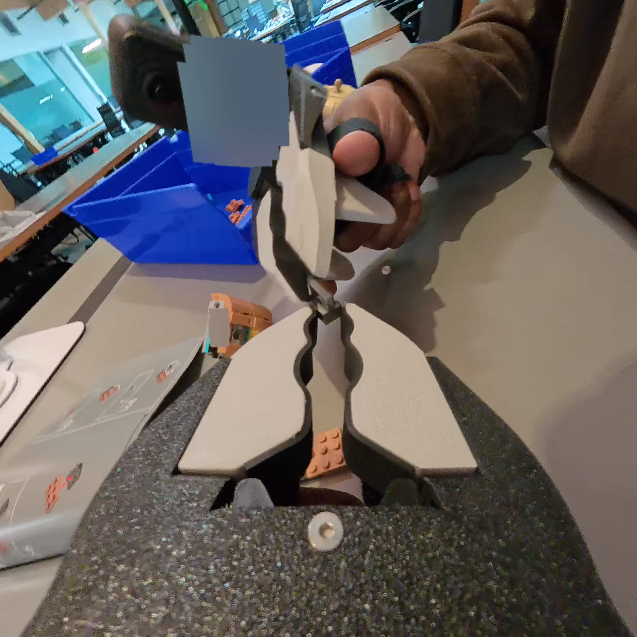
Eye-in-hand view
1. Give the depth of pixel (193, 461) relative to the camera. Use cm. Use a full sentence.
Along the camera's viewing axis, pixel (193, 461) is 6.5cm out.
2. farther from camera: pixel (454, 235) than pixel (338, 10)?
No.
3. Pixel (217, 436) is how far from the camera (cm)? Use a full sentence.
The camera sees pixel (217, 436) at a depth of 7.0cm.
